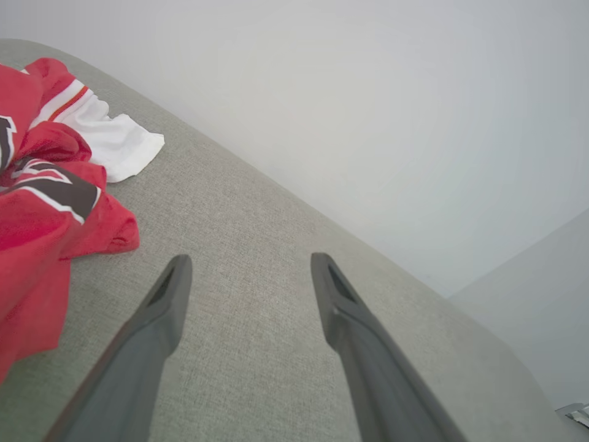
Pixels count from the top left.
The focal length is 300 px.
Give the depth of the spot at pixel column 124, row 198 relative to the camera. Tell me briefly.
The camera sees the spot at pixel column 124, row 198 at a depth of 23.3cm.
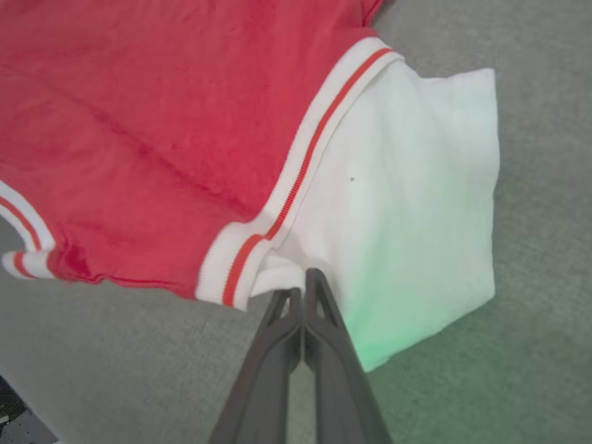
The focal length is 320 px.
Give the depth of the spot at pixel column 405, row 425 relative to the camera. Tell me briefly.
The camera sees the spot at pixel column 405, row 425 at a depth of 13.0cm.
